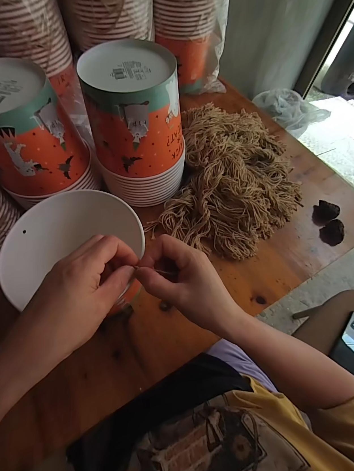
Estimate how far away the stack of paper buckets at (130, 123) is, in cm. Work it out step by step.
Edge pixels: (120, 39), (159, 204)
Physical size ≈ 29.1 cm
Size in pixels = √((159 - 120)² + (204 - 39)²) = 170 px
Focal length ≈ 220 px
Depth = focal length · physical size / size in pixels = 220 · 29.1 / 170 = 37.7 cm
